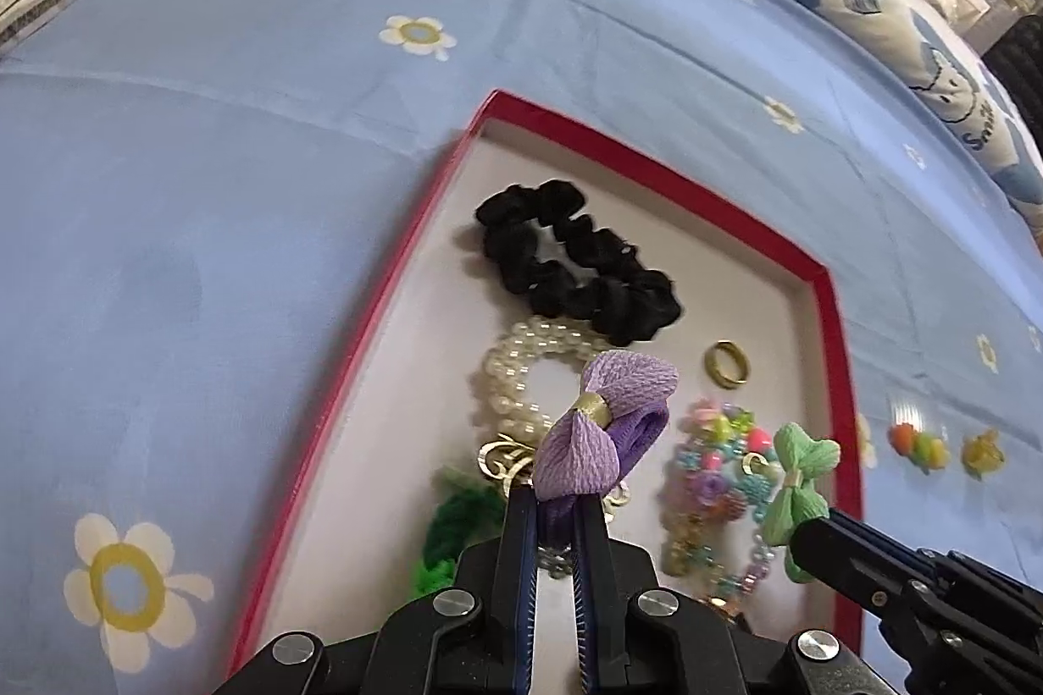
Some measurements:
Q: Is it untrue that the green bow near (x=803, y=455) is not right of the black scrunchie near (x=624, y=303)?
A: yes
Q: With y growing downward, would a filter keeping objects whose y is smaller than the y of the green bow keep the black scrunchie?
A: yes
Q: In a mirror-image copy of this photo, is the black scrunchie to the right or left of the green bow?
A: right
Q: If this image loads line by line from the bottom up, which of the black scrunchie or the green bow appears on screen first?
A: the green bow
